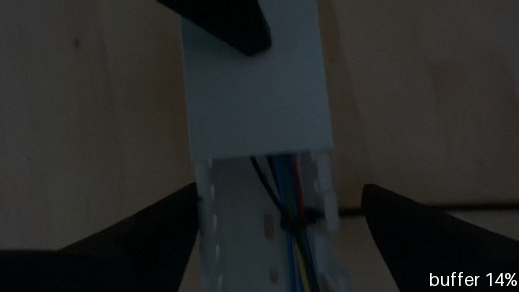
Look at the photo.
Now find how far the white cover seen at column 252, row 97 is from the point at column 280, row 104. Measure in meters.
0.010 metres
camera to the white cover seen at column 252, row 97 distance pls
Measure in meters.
0.091 metres
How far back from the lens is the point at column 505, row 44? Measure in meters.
0.149 metres
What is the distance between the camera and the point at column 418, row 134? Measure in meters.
0.145 metres
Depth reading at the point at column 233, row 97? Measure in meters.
0.091 metres
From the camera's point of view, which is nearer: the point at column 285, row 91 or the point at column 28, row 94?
the point at column 285, row 91
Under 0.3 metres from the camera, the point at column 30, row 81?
yes
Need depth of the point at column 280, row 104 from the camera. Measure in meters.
0.090 metres
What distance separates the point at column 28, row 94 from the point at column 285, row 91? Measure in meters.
0.152 metres
